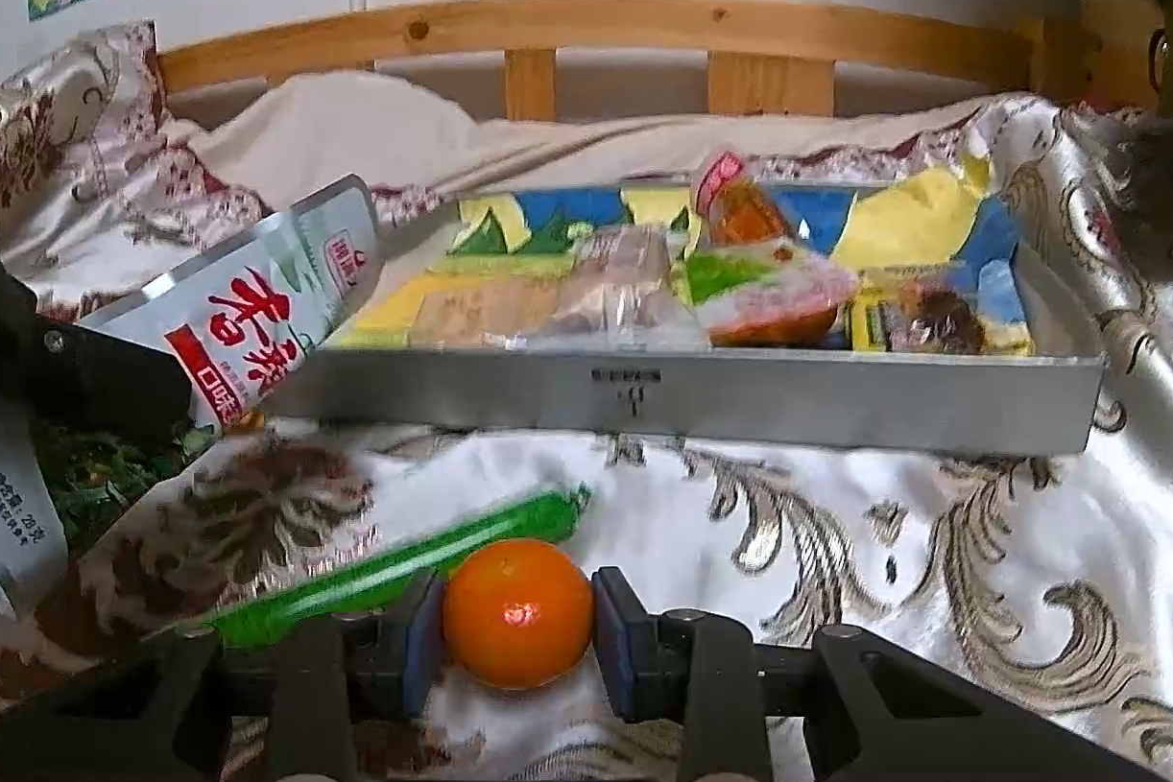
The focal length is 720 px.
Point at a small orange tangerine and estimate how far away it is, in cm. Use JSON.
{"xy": [517, 611], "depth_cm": 12.7}
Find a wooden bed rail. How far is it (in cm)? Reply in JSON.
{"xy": [774, 57], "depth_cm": 56.5}
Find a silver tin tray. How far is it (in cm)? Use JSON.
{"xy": [1024, 407], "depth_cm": 19.2}
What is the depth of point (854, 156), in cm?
45.9
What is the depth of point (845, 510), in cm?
19.9
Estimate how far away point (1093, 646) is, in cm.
14.3
